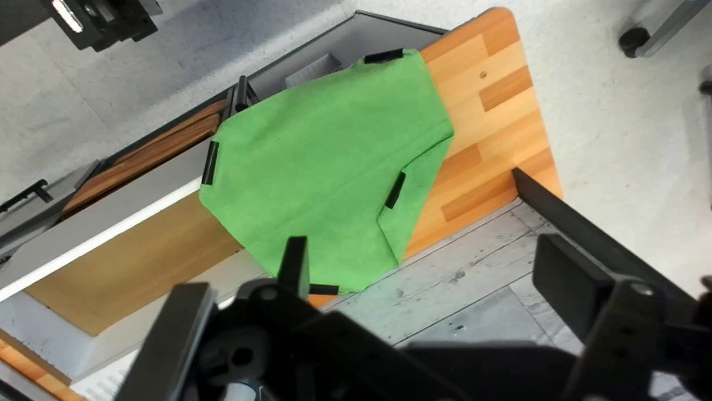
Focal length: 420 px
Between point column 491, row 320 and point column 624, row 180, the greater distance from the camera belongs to point column 624, row 180.
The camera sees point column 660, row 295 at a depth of 11.6cm.
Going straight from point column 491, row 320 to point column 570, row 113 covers 90.0cm.
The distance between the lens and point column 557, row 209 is 44.2cm.
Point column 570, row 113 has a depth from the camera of 113.7cm.
